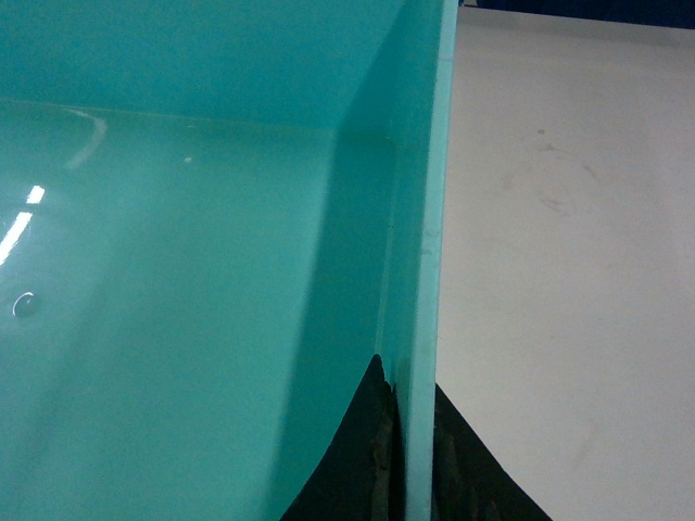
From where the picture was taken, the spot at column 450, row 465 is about 2.7 in away.
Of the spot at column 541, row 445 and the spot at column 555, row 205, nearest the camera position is the spot at column 541, row 445.
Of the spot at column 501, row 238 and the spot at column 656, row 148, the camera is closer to the spot at column 501, row 238.
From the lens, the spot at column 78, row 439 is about 6.5 in away.
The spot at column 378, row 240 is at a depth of 7.7 in.
